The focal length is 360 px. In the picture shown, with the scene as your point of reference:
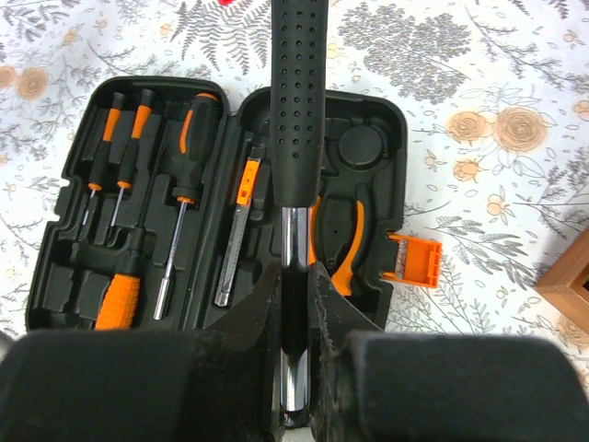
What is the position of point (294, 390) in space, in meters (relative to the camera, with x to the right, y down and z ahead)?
(-0.001, 0.060, 0.129)

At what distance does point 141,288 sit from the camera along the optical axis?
0.310m

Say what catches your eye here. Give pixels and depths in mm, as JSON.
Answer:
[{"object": "hammer", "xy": [298, 101], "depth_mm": 115}, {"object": "case", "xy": [147, 276], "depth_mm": 309}, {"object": "orange latch", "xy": [414, 261], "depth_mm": 285}, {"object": "pliers", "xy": [357, 241], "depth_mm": 271}]

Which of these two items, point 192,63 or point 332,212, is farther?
point 192,63

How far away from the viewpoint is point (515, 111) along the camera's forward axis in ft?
0.980

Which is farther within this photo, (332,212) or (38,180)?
(38,180)

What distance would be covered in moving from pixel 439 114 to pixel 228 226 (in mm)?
204

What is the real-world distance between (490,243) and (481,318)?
59 millimetres

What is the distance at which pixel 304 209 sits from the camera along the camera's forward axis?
123 mm

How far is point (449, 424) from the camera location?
0.029 meters

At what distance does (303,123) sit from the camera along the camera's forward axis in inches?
4.56

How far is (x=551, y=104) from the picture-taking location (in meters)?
0.295

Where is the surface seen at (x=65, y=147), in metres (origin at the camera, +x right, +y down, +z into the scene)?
(-0.241, -0.080, 0.371)

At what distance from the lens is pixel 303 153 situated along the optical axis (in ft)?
0.384

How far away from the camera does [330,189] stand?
0.299 metres

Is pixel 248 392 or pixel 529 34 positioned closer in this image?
pixel 248 392

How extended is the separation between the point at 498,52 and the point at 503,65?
14mm

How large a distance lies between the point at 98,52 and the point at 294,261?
1.287 feet
